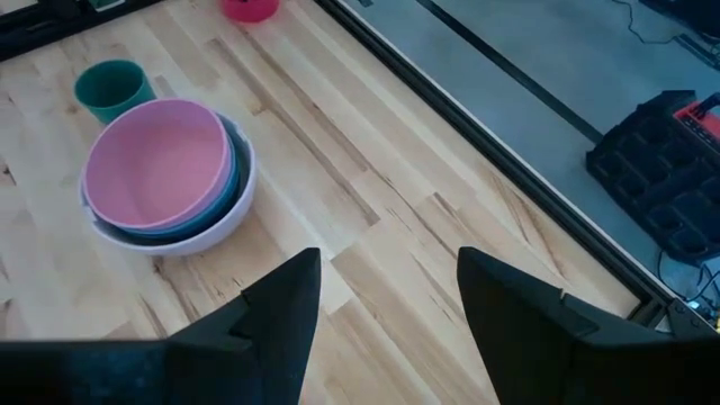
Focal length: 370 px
distance gripper fingertips→the white bowl at (x=219, y=219)?
Options: 20.5 cm | 32.1 cm
32.1 cm
Report the distance the pale pink bowl at (x=158, y=163) lies ahead of the fingertips along the gripper's heading.
Options: 32.3 cm | 17.1 cm | 9.1 cm | 60.8 cm
32.3 cm
The pale pink bowl at (x=158, y=163) sideways from the fingers: how far?
Options: right 24.9 cm | left 24.9 cm
left 24.9 cm
